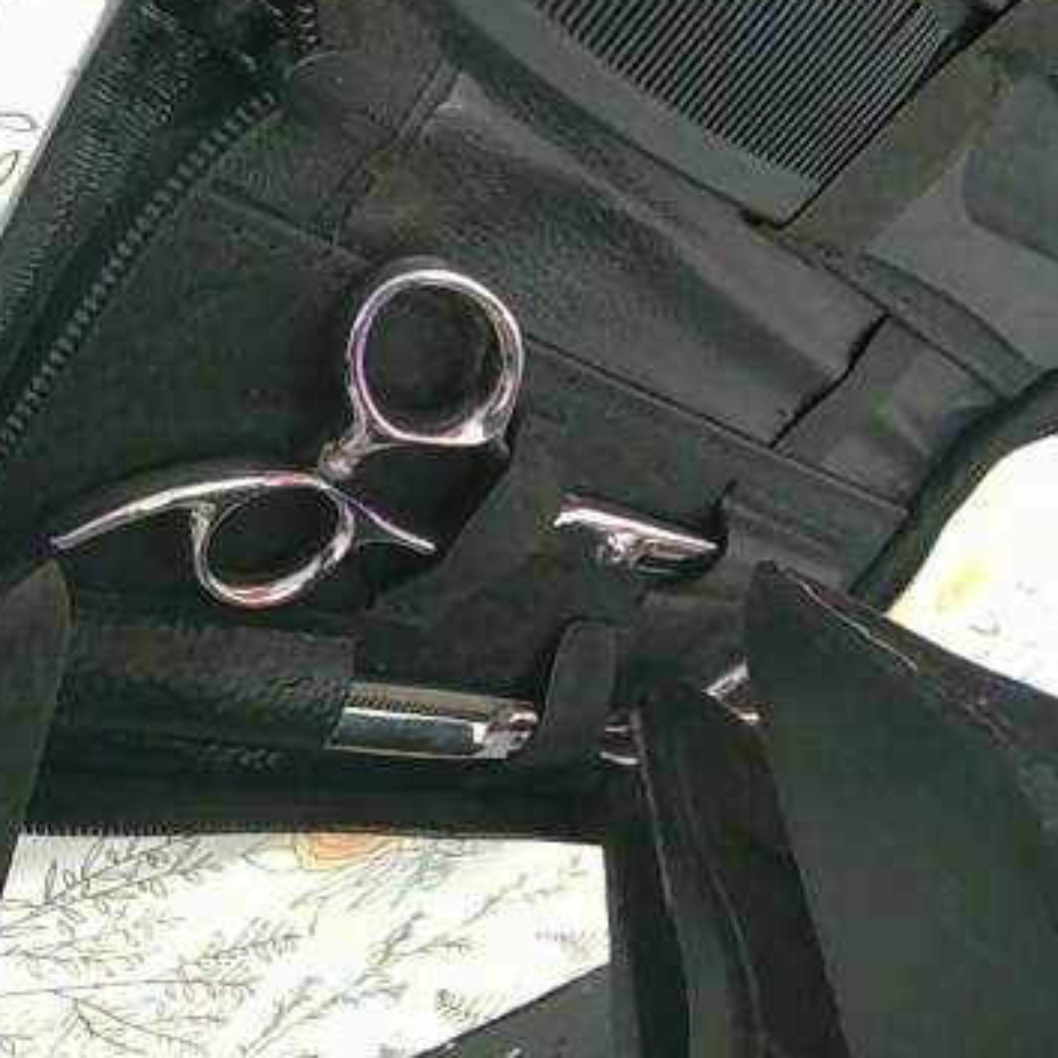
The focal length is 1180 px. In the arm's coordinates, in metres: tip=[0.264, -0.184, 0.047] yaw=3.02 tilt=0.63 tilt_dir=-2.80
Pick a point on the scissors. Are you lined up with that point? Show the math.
Scissors: at (202, 490)
Spot straight below the gripper: (331, 514)
Error right in the picture ≈ -0.017 m
Error up in the picture ≈ 0.011 m
Picture right, in the arm's axes = (cos(yaw), sin(yaw)) = (cos(3.02), sin(3.02)) = (-0.993, 0.121)
Picture up, in the arm's axes = (-sin(yaw), cos(yaw)) = (-0.121, -0.993)
Move = error right × picture right + error up × picture up = -0.017 × (-0.993, 0.121) + 0.011 × (-0.121, -0.993) = (0.016, -0.013) m
Goal = tip + move = (0.264, -0.184) + (0.016, -0.013) = (0.280, -0.197) m
Length of the move = √(0.016² + (-0.013)²) = 0.021 m
Lined up (within 0.02 m)? 0.021 ≥ 0.02, so no
